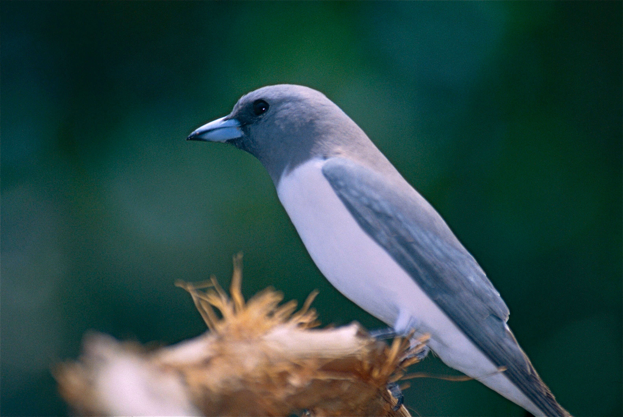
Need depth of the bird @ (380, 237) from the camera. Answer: 29.0 centimetres, roughly.
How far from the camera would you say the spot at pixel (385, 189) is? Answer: Somewhere near 29.7 centimetres.
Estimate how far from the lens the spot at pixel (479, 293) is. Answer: Looks like 29.6 centimetres.
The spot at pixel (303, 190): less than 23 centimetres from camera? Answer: nope
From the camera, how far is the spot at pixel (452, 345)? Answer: I'd estimate 29.1 centimetres.
